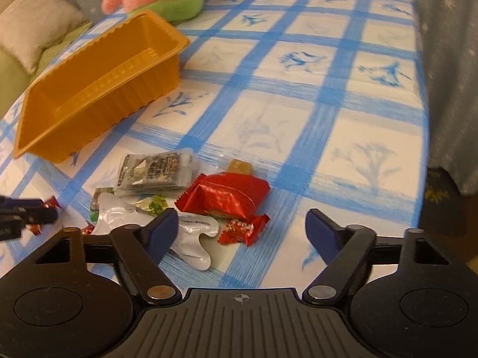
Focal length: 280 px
How far does the red snack packet at pixel (226, 194) extend at its longest?

about 6.0 cm

So how far is the orange plastic tray at pixel (94, 73) from the red snack packet at pixel (226, 194)?

about 38.1 cm

For my lab report, what is the width of the red snack packet at pixel (226, 194)?

about 3.4 cm

Which of these is closer to the viewer: the red snack packet at pixel (226, 194) or the orange plastic tray at pixel (94, 73)?

the red snack packet

